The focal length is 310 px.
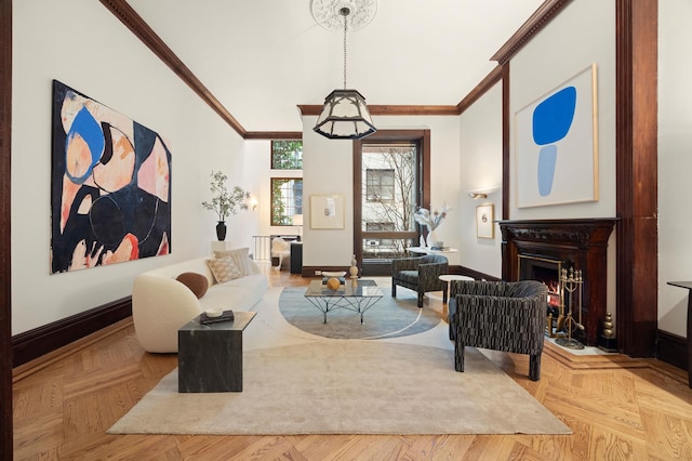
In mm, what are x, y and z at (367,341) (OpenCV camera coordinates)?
(216, 1133, 3217)

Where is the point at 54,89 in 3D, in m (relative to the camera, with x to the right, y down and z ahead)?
(-2.66, -1.29, 2.88)

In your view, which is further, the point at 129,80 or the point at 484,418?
the point at 129,80

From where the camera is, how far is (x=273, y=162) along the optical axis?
11.3m

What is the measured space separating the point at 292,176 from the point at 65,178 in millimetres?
8406

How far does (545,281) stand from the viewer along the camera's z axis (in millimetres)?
3861

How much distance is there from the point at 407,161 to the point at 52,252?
248 inches

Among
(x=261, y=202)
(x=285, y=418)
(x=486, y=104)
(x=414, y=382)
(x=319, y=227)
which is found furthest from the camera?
(x=261, y=202)

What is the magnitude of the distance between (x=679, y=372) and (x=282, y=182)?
1051cm

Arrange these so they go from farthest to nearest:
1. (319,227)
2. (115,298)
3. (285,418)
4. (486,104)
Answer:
(319,227) → (486,104) → (115,298) → (285,418)

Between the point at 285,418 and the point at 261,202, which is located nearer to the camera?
the point at 285,418

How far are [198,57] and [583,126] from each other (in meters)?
5.32

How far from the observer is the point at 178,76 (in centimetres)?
518

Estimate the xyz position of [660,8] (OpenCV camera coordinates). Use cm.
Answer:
(275, -195, 275)

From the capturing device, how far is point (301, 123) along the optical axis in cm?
816

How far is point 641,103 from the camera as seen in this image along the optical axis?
2734 mm

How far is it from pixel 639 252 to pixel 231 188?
7667mm

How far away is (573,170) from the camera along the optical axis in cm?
331

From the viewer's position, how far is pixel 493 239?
18.1 feet

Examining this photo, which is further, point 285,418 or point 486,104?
point 486,104

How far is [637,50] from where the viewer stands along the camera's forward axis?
8.95 ft

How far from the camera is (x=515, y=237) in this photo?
4.20 m

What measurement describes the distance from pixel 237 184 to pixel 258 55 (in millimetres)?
4094
